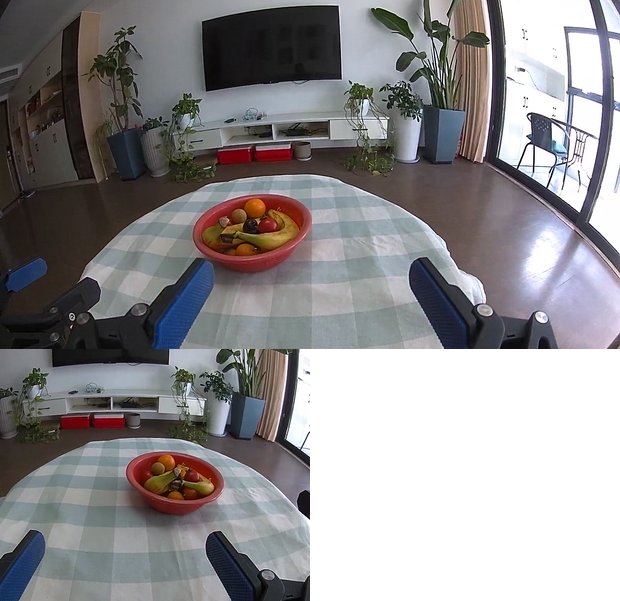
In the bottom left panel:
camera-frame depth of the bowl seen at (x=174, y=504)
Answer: 30.2 cm
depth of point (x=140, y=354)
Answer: 190.8 cm
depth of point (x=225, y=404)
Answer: 201.3 cm
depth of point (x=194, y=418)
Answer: 211.2 cm
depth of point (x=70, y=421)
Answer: 202.4 cm
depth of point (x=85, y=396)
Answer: 181.4 cm
